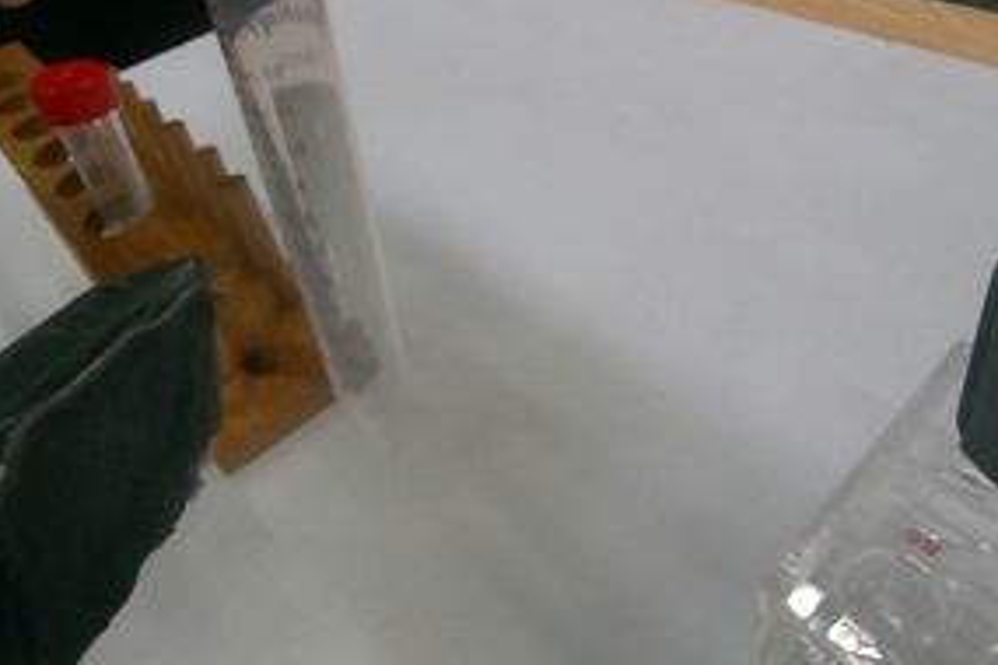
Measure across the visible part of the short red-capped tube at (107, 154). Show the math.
Physical span ≈ 4.9 cm
Edges: (62, 64), (139, 217)
Span in the image = sqrt((139 - 62)^2 + (217 - 64)^2) = 171 px
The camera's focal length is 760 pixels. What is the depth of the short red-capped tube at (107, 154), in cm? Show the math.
Depth = focal length * physical span / span in the image = 760 * 4.9 / 171 = 21.8 cm
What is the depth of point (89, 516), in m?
0.063
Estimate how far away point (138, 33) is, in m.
0.946
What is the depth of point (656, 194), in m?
0.344
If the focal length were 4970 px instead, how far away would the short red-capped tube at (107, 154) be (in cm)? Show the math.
Depth = focal length * physical span / span in the image = 4970 * 4.9 / 171 = 142.4 cm
